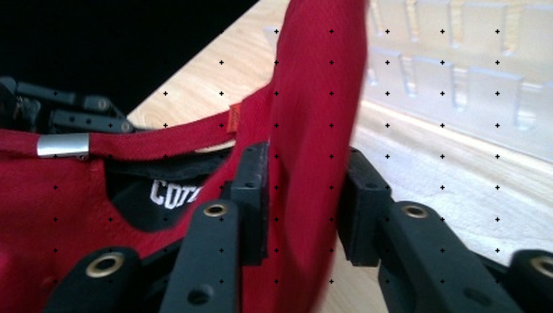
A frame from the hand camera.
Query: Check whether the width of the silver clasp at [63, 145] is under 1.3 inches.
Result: yes
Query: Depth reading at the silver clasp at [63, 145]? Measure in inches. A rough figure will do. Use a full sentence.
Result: From the viewpoint of this photo, the silver clasp at [63, 145] is 6 inches away.
